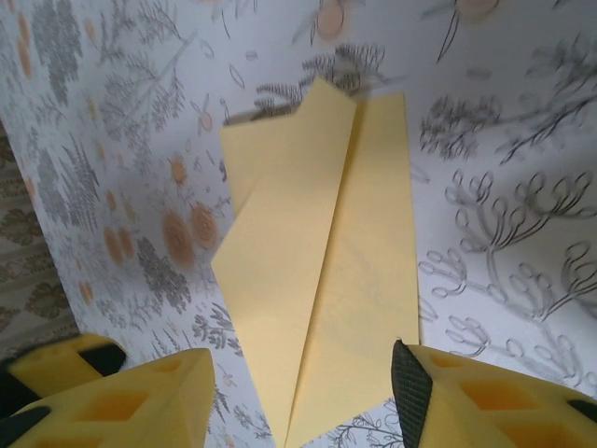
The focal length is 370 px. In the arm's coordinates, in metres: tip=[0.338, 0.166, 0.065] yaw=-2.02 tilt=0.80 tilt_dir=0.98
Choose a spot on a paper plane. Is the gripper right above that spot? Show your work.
Paper plane: pixel (317, 271)
Where the gripper would land: (410, 288)
Error right in the picture ≈ -0.042 m
Error up in the picture ≈ -0.007 m (as if seen from straight overhead; perspective puts the point's pixel above the landing spot)
Picture right, in the arm's axes = (cos(yaw), sin(yaw)) = (cos(-2.02), sin(-2.02)) = (-0.434, -0.901)
Picture up, in the arm's axes = (-sin(yaw), cos(yaw)) = (0.901, -0.434)
Move = error right × picture right + error up × picture up = -0.042 × (-0.434, -0.901) + (-0.007) × (0.901, -0.434) = (0.012, 0.041) m
Target = tip + move = (0.338, 0.166) + (0.012, 0.041) = (0.350, 0.207) m
Length of the move = √(0.012² + 0.041²) = 0.043 m
Lined up (within 0.02 m)? 0.043 ≥ 0.02, so no
